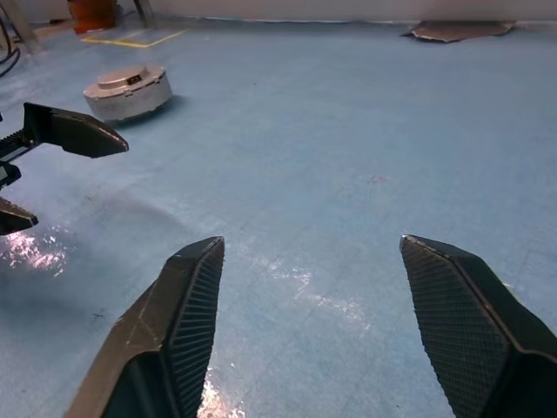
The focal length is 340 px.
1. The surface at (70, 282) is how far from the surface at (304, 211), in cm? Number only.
15.6
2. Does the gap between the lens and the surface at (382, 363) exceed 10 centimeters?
Yes
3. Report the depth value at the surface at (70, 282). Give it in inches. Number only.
8.5
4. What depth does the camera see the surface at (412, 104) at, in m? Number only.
0.318
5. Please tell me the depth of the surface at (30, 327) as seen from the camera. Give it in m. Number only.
0.192
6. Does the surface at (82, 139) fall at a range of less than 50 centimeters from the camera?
Yes
